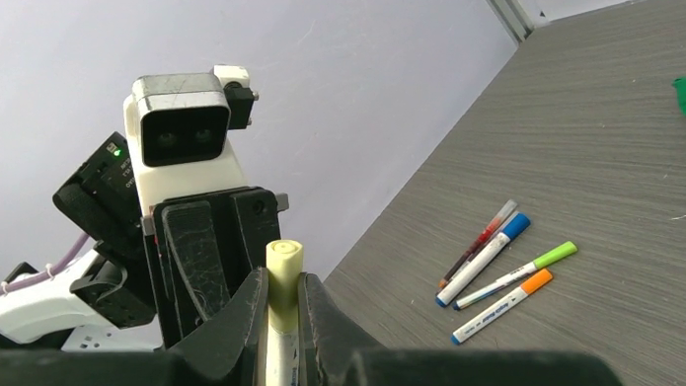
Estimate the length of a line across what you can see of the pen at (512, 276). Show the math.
Actual span ≈ 13.6 cm
Edge pixels: (453, 307), (574, 245)
Span in the image = √((574 − 453)² + (307 − 245)²) = 136 px
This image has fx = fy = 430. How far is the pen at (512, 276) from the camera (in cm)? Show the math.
Distance = focal length × actual span / span in the image = 430 × 13.6 / 136 = 43.0 cm
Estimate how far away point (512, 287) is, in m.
0.45
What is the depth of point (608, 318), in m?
0.36
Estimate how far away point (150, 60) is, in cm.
65.8
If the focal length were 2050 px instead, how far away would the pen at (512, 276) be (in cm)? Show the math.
Distance = focal length × actual span / span in the image = 2050 × 13.6 / 136 = 205.0 cm
